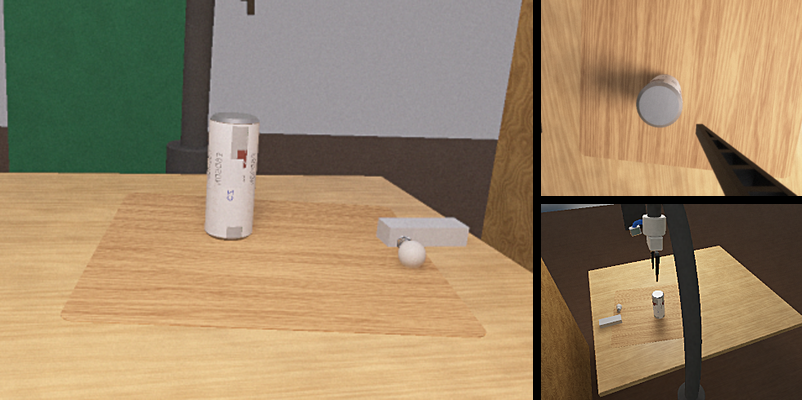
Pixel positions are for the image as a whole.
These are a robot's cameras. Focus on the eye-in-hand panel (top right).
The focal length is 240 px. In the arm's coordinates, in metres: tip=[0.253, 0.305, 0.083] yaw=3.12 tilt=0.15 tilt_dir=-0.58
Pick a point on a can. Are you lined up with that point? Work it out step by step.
Can: pixel (660, 101)
Spot straight below the gripper: (642, 98)
Gap right in the image ~ 0.019 m
Gap up in the image ~ -0.003 m
Image right, in the arm's axes = (cos(yaw), sin(yaw)) = (cos(3.12), sin(3.12)) = (-1.000, 0.022)
Image up, in the arm's axes = (-sin(yaw), cos(yaw)) = (-0.022, -1.000)
Move = gap right * image right + gap up * image up = 0.019 * (-1.000, 0.022) + (-0.003) * (-0.022, -1.000) = (-0.019, 0.003) m
Goal = tip + move = (0.253, 0.305) + (-0.019, 0.003) = (0.234, 0.308) m
Length of the move = sqrt((-0.019)**2 + 0.003**2) = 0.019 m
Lined up (within 0.02 m)? 0.019 < 0.02, so yes
